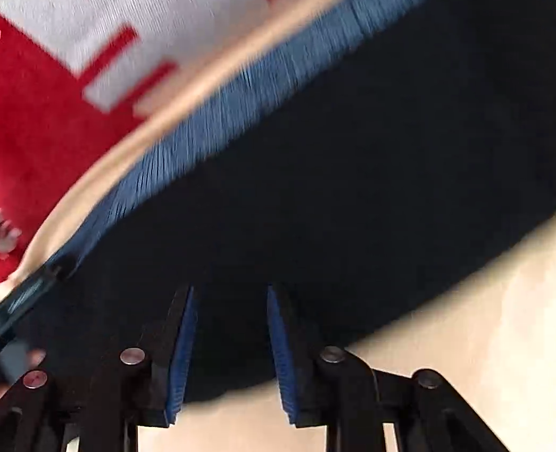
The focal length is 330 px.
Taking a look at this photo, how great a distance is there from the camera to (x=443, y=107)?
0.390 feet

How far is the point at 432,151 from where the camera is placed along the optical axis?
4.74 inches

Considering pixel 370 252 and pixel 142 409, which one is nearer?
pixel 142 409

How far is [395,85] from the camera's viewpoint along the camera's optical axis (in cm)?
12.7

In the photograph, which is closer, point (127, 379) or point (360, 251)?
point (127, 379)

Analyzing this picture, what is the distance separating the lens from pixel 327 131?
139mm

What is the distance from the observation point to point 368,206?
0.130m

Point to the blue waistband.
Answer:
(291, 72)

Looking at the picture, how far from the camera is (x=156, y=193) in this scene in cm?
17.9

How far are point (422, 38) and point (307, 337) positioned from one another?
0.438ft

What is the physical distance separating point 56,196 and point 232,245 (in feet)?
0.657

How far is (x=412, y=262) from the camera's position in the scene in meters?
0.121

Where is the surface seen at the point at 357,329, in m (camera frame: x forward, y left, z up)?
(0.125, -0.033, -0.042)

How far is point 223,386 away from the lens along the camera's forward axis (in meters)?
0.140

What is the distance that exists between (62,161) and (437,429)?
0.281 meters

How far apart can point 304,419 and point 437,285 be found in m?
0.078

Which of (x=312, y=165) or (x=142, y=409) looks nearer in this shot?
(x=142, y=409)

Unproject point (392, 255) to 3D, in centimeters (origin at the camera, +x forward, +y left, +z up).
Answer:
(12.4, -4.6, -1.2)
